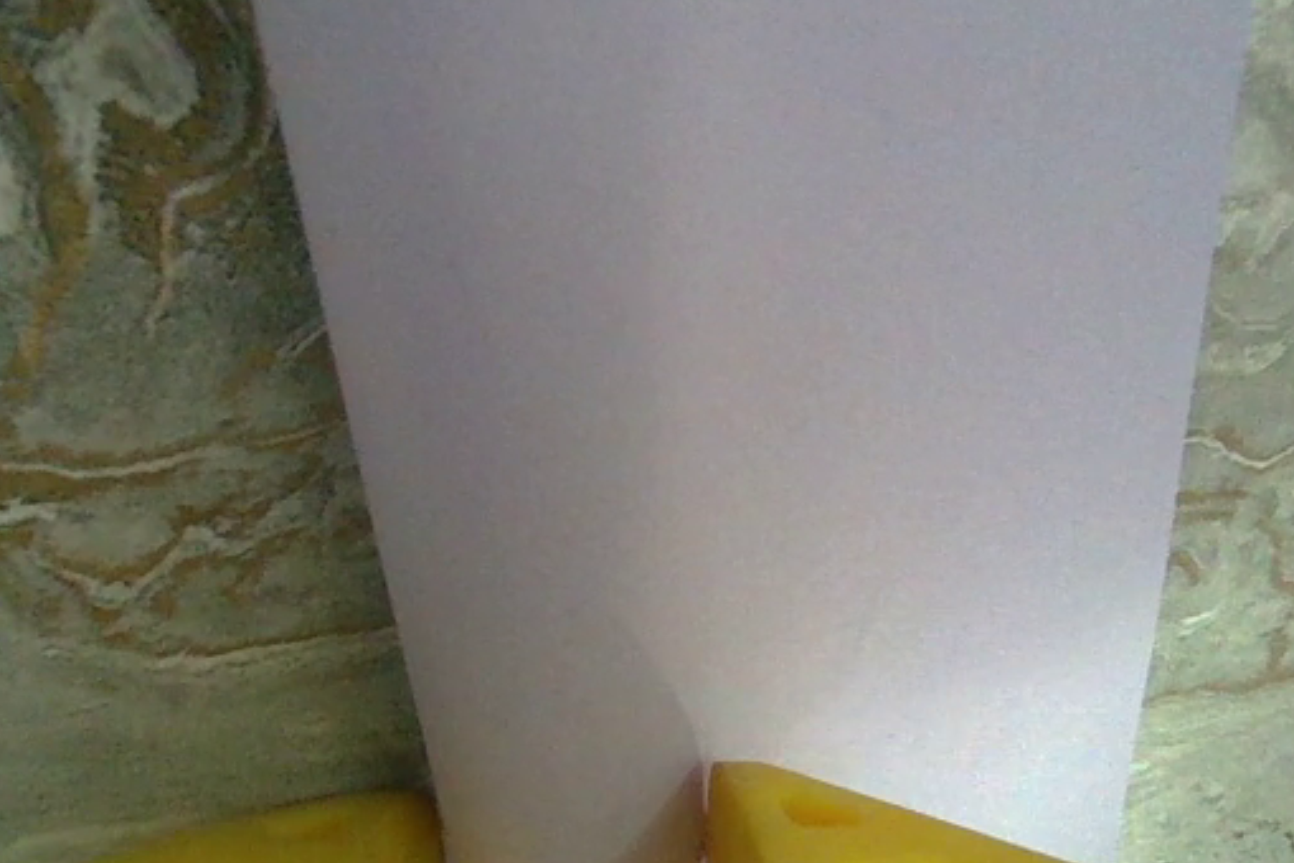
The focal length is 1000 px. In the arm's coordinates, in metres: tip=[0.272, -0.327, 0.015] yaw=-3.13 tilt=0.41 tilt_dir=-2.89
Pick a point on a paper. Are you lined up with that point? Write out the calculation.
Paper: pixel (759, 184)
Spot straight below the gripper: (546, 820)
Error right in the picture: about 0.019 m
Error up in the picture: about 0.057 m
Picture right, in the arm's axes = (cos(yaw), sin(yaw)) = (cos(-3.13), sin(-3.13)) = (-1.000, -0.012)
Picture up, in the arm's axes = (-sin(yaw), cos(yaw)) = (0.012, -1.000)
Move = error right * picture right + error up * picture up = 0.019 * (-1.000, -0.012) + 0.057 * (0.012, -1.000) = (-0.018, -0.057) m
Goal = tip + move = (0.272, -0.327) + (-0.018, -0.057) = (0.254, -0.384) m
Distance to move = sqrt((-0.018)^2 + (-0.057)^2) = 0.060 m
Lined up (within 0.02 m)? 0.060 >= 0.02, so no
